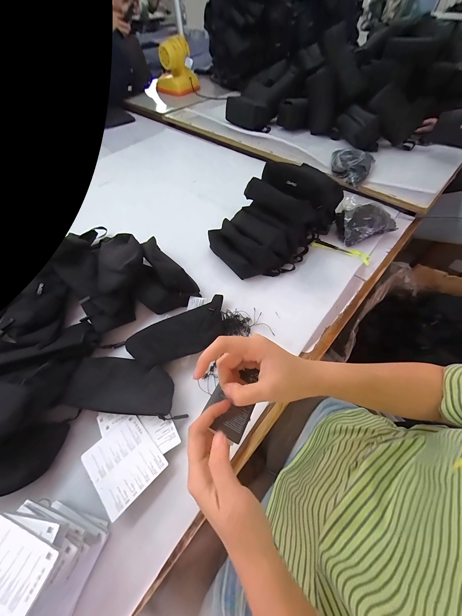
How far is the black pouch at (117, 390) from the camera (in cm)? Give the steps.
Edges: (70, 380), (174, 393)
True span ≈ 18.3 cm
Span in pixels = √((174 − 70)² + (393 − 380)²) = 105 px
Focal length ≈ 230 px
Distance = focal length × true span ÷ span in pixels = 230 × 18.3 ÷ 105 = 40.1 cm
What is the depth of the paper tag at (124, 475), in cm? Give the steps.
Edges: (135, 416), (111, 522)
True span ≈ 15.9 cm
Span in pixels = √((135 − 111)² + (522 − 416)²) = 109 px
Distance = focal length × true span ÷ span in pixels = 230 × 15.9 ÷ 109 = 33.6 cm
